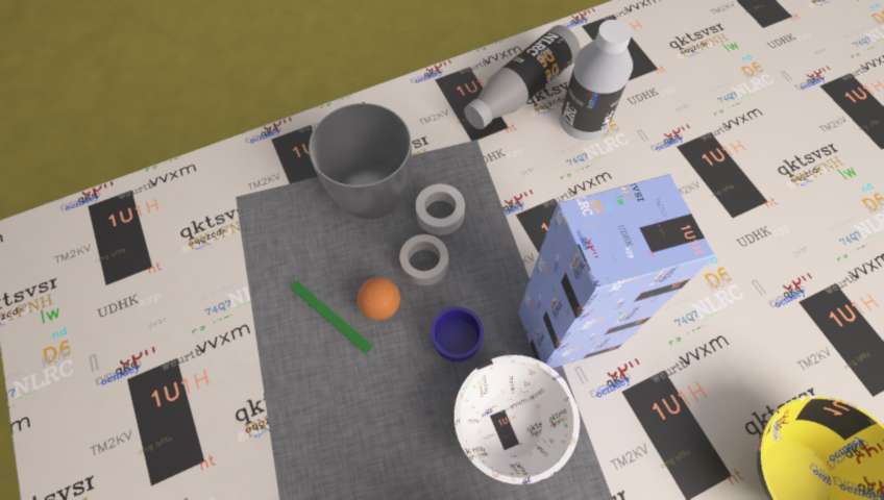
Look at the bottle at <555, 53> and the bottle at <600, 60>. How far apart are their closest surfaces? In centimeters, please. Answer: About 2.6 cm
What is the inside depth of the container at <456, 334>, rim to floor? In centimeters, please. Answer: About 2.2 cm
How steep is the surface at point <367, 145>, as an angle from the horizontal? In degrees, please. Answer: About 77 degrees
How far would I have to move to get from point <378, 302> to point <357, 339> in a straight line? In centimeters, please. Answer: About 4.6 cm
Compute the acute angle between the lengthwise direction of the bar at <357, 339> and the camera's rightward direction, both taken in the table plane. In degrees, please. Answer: About 40 degrees
